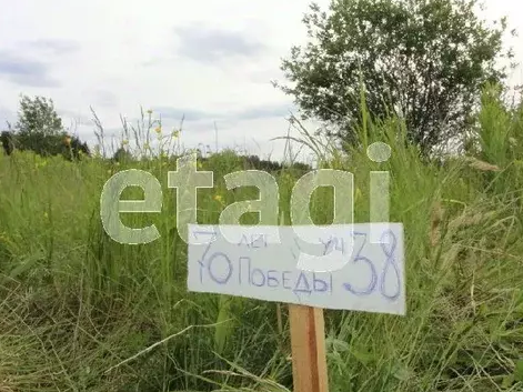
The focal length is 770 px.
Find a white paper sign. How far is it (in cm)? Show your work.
Location: (302, 264)
Edge pixels: (188, 258), (404, 271)
Apparent size = sqrt((404 - 188)**2 + (271 - 258)**2) = 216 px
True size ~ 31.1 cm
Depth = focal length * true size / apparent size = 770 * 31.1 / 216 = 110.9 cm
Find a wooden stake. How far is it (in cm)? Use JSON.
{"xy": [310, 382], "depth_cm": 105.2}
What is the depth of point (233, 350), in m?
1.370
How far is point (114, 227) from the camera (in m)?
1.607
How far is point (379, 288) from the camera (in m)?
1.062
